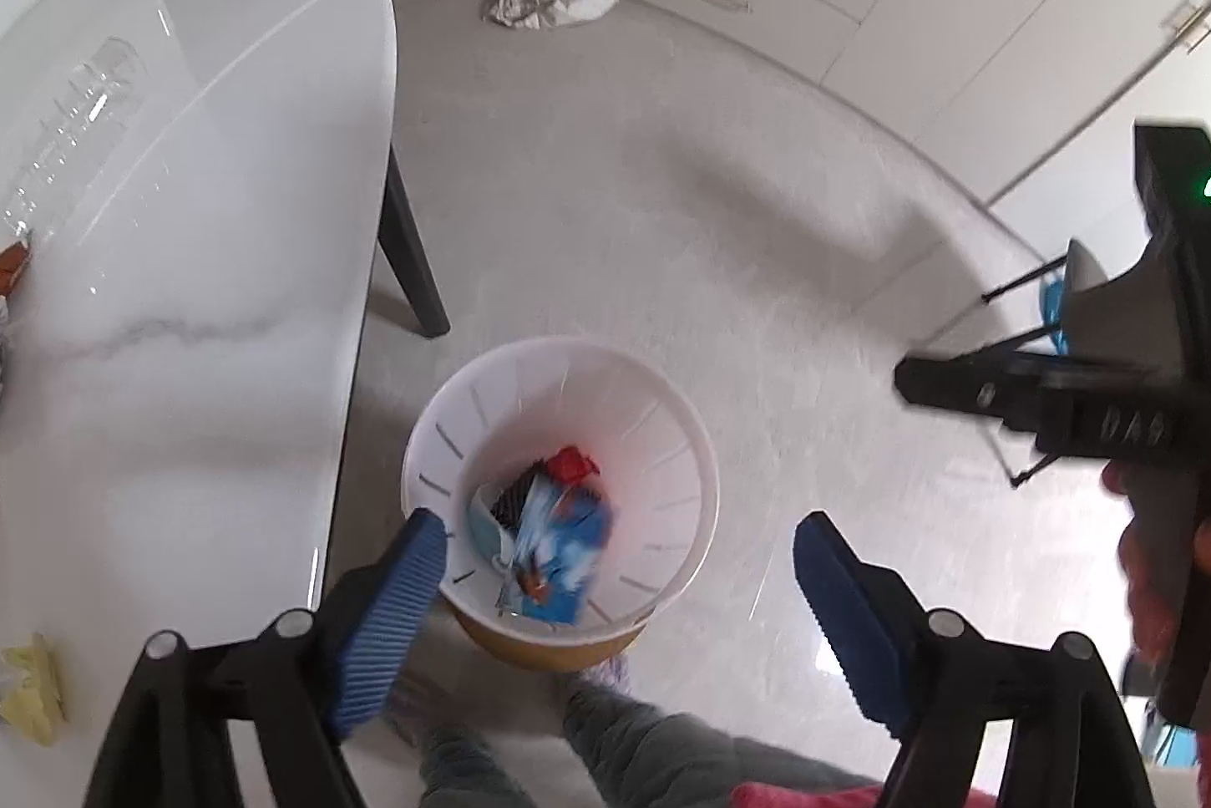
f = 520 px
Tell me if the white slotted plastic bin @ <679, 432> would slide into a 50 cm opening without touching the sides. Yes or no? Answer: yes
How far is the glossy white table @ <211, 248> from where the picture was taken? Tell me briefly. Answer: Looking through the camera, the glossy white table @ <211, 248> is about 161 mm away.
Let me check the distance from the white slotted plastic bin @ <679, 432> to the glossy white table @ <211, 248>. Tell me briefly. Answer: The white slotted plastic bin @ <679, 432> and the glossy white table @ <211, 248> are 386 mm apart.
